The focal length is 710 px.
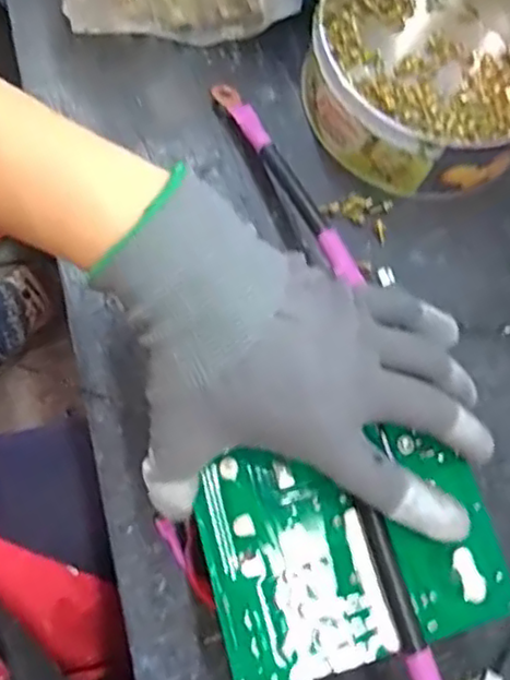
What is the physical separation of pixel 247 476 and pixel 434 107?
0.881 ft

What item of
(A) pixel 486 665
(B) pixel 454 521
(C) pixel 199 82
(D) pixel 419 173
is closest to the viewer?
(B) pixel 454 521

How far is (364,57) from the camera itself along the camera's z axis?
449 mm

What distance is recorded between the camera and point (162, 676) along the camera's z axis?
35.4 cm

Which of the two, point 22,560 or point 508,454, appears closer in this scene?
point 508,454

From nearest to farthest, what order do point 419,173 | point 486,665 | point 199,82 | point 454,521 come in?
point 454,521
point 486,665
point 419,173
point 199,82

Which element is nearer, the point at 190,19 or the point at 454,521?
the point at 454,521

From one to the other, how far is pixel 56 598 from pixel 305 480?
0.888ft

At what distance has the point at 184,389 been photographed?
0.891 ft

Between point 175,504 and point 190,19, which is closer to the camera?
point 175,504

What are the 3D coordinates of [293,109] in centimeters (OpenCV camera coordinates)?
(2.4, -14.8, 44.3)

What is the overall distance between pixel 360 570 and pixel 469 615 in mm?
47

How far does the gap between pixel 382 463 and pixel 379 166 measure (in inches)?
7.62

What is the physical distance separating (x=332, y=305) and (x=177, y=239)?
0.074 m

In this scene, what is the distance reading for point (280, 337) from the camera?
269mm

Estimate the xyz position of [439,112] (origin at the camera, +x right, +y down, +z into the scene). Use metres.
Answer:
(0.117, -0.144, 0.439)

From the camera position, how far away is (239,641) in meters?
0.294

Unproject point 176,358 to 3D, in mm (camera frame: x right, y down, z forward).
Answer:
(-29, 6, 265)

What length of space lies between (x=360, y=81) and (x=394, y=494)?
0.269m

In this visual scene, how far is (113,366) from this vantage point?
38.5cm

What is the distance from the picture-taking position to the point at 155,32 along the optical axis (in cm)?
44.5

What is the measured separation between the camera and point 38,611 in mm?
503

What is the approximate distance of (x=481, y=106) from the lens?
44.3 cm
